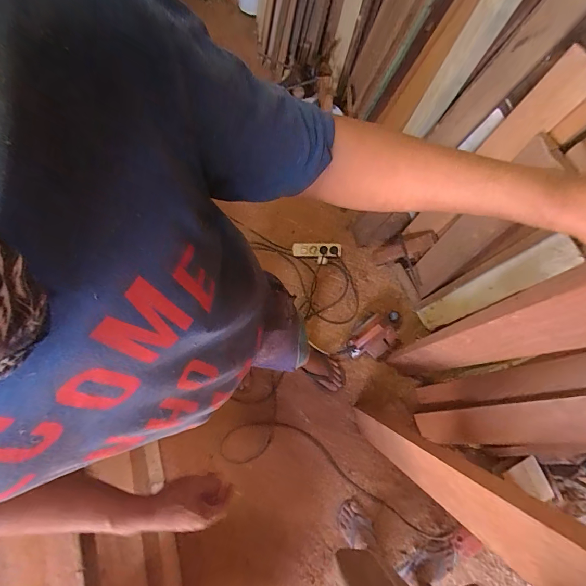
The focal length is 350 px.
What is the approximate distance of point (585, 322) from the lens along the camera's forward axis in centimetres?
44.0

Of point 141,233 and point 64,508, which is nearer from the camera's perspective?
point 141,233

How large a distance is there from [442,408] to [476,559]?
0.503m

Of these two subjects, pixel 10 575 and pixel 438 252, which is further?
pixel 438 252

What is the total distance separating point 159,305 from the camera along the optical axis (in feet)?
0.847

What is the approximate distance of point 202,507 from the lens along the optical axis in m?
0.533

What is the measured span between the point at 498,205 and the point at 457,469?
1.568ft

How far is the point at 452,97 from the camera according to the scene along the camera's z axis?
1.053 m

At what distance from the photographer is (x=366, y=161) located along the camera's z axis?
1.178ft

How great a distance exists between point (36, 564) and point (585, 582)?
0.922m

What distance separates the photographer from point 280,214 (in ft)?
5.272

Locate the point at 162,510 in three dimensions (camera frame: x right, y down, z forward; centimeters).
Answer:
(-18.4, 30.8, 49.2)

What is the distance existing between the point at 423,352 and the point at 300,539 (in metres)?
0.864

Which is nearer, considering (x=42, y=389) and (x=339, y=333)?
(x=42, y=389)

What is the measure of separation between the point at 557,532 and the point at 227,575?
1210mm

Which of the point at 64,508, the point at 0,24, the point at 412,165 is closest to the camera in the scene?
the point at 0,24

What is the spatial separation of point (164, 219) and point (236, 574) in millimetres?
1427

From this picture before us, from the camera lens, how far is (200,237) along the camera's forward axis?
0.284m

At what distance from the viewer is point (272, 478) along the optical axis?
52.07 inches

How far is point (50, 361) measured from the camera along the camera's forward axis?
0.210 m

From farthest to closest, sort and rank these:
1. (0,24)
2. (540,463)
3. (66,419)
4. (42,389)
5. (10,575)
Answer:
(540,463), (10,575), (66,419), (42,389), (0,24)

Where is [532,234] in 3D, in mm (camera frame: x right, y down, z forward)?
(634, -155, 920)

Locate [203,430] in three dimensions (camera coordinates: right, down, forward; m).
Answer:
(-0.343, 0.524, 1.329)
